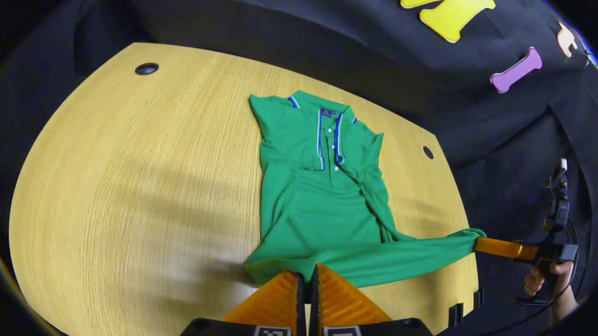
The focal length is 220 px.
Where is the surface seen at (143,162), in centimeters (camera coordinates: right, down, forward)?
(-21.4, -1.3, 24.6)

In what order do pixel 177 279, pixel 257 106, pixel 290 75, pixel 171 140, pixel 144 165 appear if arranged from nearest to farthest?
1. pixel 177 279
2. pixel 144 165
3. pixel 171 140
4. pixel 257 106
5. pixel 290 75

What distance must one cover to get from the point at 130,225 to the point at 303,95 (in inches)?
17.29

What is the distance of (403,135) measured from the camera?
59.9cm

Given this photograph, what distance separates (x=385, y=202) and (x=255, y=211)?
224mm

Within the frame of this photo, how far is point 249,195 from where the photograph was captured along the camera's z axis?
0.290 meters

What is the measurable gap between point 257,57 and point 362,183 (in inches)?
17.30

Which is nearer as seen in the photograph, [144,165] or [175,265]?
[175,265]

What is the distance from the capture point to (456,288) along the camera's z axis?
0.331 meters

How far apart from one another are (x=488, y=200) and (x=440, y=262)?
909mm

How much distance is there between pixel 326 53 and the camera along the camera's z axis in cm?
48.2

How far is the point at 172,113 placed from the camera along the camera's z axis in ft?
1.024

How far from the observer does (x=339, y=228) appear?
310 millimetres

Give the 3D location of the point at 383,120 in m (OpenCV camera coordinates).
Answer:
(0.248, -0.165, 0.600)

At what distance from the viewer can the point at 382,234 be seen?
0.329 meters

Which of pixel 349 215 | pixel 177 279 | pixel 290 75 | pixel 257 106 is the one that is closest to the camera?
pixel 177 279

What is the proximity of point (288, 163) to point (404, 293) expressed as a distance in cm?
31.8

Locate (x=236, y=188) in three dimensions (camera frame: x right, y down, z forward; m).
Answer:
(-0.085, 0.031, 0.287)

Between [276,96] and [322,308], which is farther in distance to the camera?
[276,96]

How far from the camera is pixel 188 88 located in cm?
35.8

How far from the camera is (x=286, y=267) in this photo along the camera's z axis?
0.137m

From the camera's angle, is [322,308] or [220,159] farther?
[220,159]

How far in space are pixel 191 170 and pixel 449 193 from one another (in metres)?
0.656
